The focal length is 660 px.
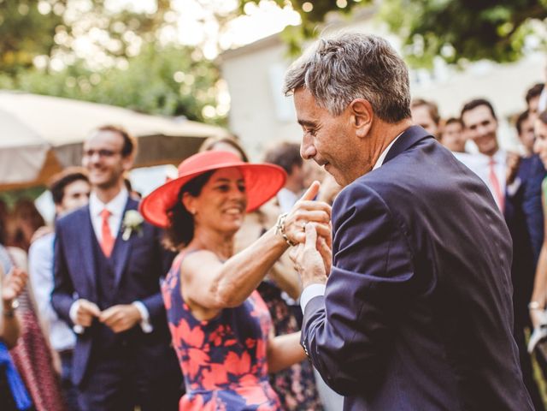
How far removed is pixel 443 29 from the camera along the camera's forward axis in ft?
31.9

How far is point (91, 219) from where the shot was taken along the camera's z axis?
15.2 feet

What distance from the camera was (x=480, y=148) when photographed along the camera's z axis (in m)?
6.09

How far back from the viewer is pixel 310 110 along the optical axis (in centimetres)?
202

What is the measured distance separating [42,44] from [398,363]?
28137mm

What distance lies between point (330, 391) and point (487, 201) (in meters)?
2.12

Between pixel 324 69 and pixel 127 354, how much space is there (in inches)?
120

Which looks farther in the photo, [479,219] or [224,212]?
[224,212]

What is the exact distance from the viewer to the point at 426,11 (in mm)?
9789

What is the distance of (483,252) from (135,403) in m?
3.18

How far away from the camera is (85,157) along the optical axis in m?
4.88

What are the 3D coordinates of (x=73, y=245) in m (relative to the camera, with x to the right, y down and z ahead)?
(-1.38, 0.27, 4.57)

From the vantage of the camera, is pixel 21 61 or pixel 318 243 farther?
pixel 21 61

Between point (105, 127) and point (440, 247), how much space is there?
12.1ft

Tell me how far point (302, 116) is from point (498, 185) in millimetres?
4207

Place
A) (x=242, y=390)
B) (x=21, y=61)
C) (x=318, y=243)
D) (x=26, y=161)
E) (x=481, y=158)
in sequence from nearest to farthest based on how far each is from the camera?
1. (x=318, y=243)
2. (x=242, y=390)
3. (x=481, y=158)
4. (x=26, y=161)
5. (x=21, y=61)

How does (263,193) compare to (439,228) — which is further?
(263,193)

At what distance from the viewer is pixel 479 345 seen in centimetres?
184

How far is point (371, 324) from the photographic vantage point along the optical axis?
5.89 ft

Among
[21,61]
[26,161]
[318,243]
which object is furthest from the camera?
[21,61]

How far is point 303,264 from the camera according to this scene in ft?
7.27

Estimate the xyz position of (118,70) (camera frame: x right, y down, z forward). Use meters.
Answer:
(-4.72, -4.09, 20.20)

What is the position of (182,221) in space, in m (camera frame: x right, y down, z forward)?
(-0.47, 0.08, 3.46)
